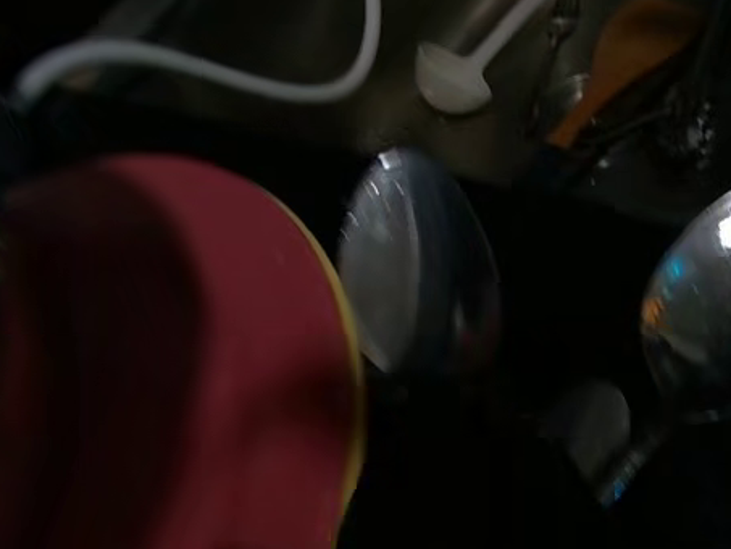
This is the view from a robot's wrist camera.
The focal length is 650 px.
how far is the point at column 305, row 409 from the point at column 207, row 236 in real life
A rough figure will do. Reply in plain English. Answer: The distance of the point at column 207, row 236 from the point at column 305, row 409 is about 70 mm.
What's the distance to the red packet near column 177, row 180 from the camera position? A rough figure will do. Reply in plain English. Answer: I don't see any red packet in this image.
